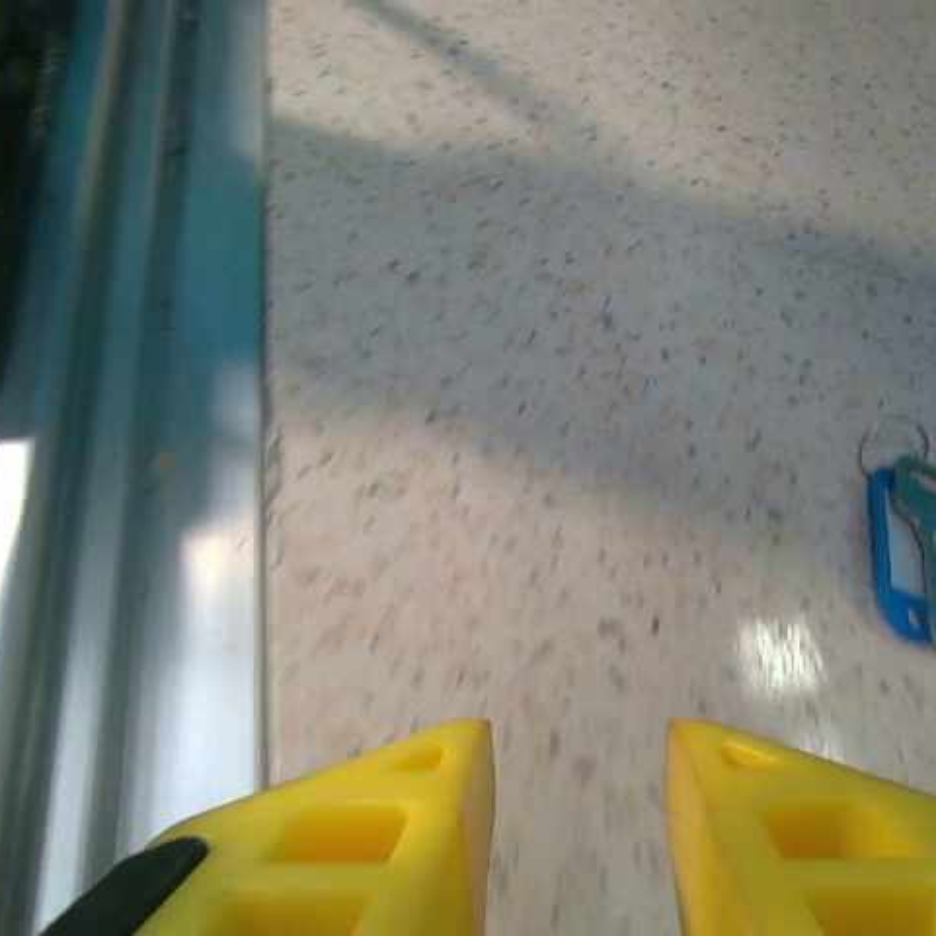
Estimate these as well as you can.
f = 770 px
how far from the key at (x=931, y=498) are the gripper tips right now
I need it in millimeters. Tell me briefly. About 143 mm straight-line.
